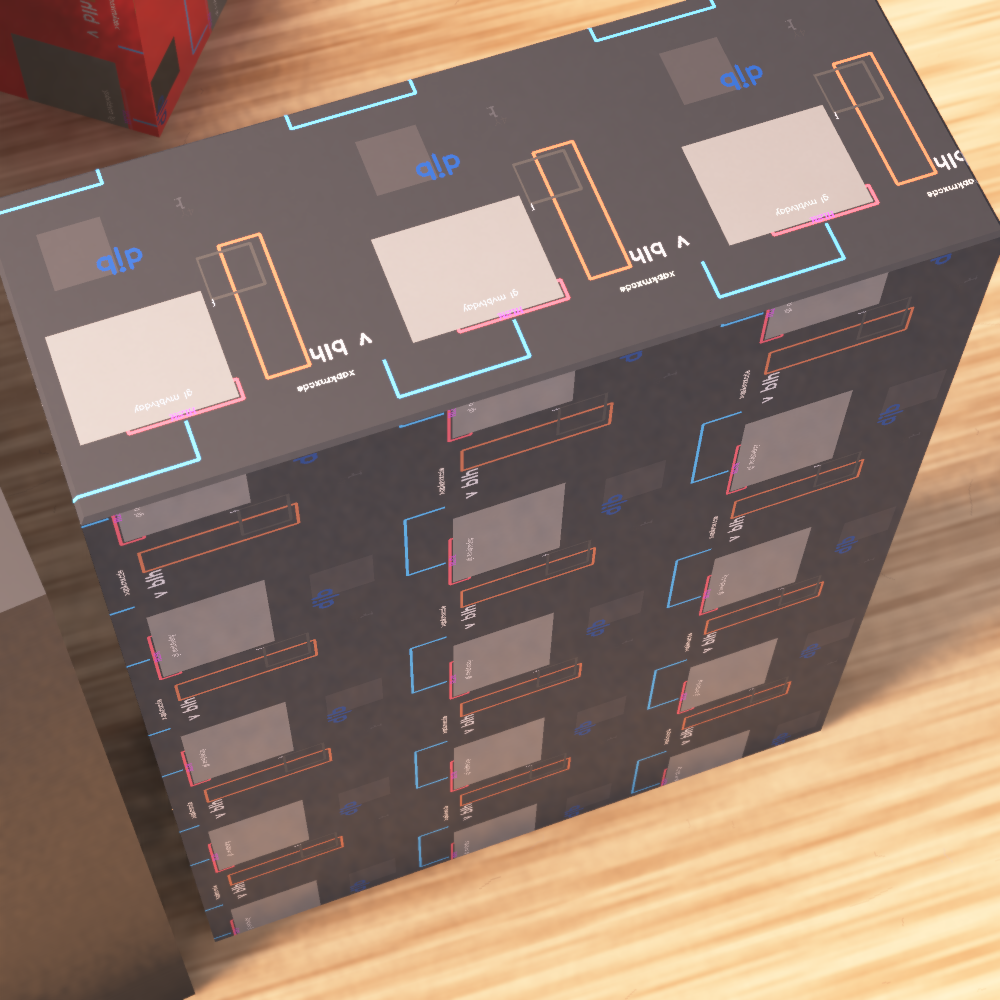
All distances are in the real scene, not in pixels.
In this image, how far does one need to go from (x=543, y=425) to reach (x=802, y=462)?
6.9 centimetres

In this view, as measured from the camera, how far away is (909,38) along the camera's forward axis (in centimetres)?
66.8

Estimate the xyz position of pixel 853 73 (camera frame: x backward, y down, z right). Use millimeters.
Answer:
(-390, -71, 59)

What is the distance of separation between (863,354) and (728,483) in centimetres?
4.0

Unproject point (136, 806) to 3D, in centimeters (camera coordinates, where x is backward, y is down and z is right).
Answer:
(-56.0, 7.3, -8.7)

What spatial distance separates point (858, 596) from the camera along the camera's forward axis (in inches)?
19.62

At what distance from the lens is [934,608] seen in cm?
58.7

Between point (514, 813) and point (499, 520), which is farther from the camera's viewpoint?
point (514, 813)

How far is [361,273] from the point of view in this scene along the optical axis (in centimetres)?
37.1

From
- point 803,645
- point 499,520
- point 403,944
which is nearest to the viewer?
point 499,520

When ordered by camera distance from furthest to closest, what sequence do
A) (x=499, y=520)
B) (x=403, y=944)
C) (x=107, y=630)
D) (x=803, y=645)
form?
1. (x=107, y=630)
2. (x=403, y=944)
3. (x=803, y=645)
4. (x=499, y=520)

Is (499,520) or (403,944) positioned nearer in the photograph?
(499,520)

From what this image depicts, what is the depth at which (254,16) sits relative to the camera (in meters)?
0.668

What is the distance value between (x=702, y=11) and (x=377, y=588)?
11.3 centimetres

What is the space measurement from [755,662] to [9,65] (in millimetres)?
277

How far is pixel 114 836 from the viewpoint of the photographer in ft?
1.430

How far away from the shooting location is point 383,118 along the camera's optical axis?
385 millimetres

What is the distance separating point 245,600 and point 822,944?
21.3cm

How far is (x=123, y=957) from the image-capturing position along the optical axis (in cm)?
49.5

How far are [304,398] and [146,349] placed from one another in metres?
0.026

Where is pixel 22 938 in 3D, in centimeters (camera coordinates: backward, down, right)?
(-45.9, 8.6, -9.3)

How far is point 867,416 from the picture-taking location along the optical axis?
419mm
